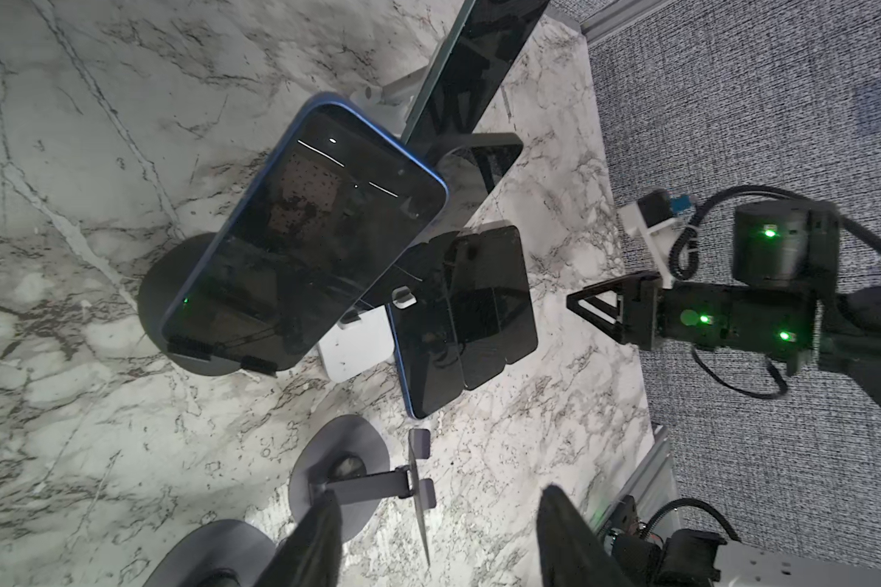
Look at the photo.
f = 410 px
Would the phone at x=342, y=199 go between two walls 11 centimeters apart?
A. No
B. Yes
B.
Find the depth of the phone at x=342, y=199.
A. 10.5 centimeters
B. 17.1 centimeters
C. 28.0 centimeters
B.
